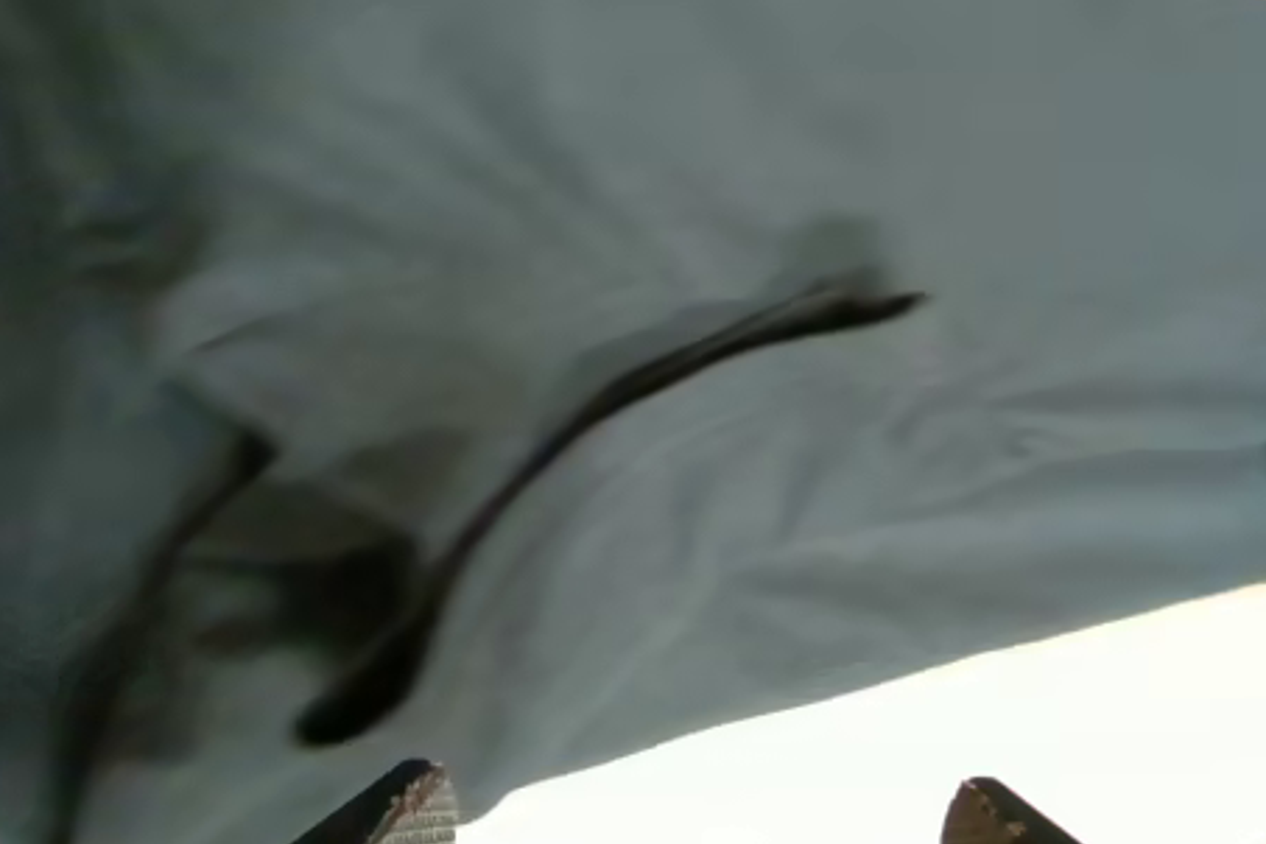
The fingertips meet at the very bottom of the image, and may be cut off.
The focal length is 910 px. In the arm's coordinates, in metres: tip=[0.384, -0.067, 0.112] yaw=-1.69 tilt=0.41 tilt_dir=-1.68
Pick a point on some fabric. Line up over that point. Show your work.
Fabric: at (498, 180)
Spot straight below the gripper: (501, 463)
Gap right in the picture ≈ 0.009 m
Gap up in the picture ≈ 0.048 m
Picture right, in the arm's axes = (cos(yaw), sin(yaw)) = (cos(-1.69), sin(-1.69)) = (-0.119, -0.993)
Picture up, in the arm's axes = (-sin(yaw), cos(yaw)) = (0.993, -0.119)
Move = gap right * picture right + gap up * picture up = 0.009 * (-0.119, -0.993) + 0.048 * (0.993, -0.119) = (0.047, -0.015) m
New position = tip + move = (0.384, -0.067) + (0.047, -0.015) = (0.431, -0.082) m
Length of the move = sqrt(0.047^2 + (-0.015)^2) = 0.049 m
Lined up before moving (within 0.02 m)? 0.049 >= 0.02, so no
